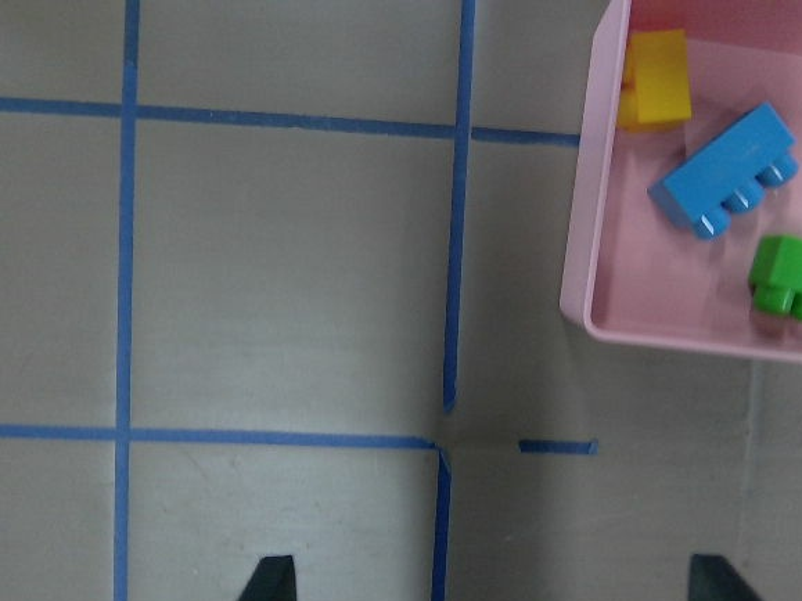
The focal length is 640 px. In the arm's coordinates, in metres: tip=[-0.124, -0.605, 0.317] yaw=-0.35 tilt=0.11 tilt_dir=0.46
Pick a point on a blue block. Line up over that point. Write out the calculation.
Blue block: at (722, 180)
Spot straight below the gripper: (435, 395)
Error right in the picture ≈ 0.203 m
Error up in the picture ≈ 0.152 m
Picture right, in the arm's axes = (cos(yaw), sin(yaw)) = (cos(-0.35), sin(-0.35)) = (0.939, -0.343)
Picture up, in the arm's axes = (-sin(yaw), cos(yaw)) = (0.343, 0.939)
Move = error right * picture right + error up * picture up = 0.203 * (0.939, -0.343) + 0.152 * (0.343, 0.939) = (0.243, 0.073) m
New position = tip + move = (-0.124, -0.605) + (0.243, 0.073) = (0.119, -0.532) m
Length of the move = sqrt(0.243^2 + 0.073^2) = 0.254 m
Lined up to begin with (within 0.02 m)? 0.254 >= 0.02, so no
